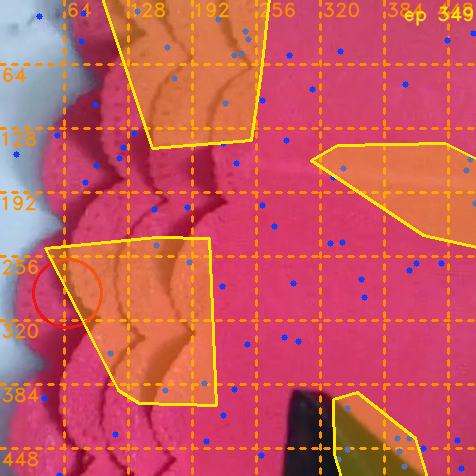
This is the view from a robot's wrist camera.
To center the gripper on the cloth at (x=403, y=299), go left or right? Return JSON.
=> {"result": "right"}
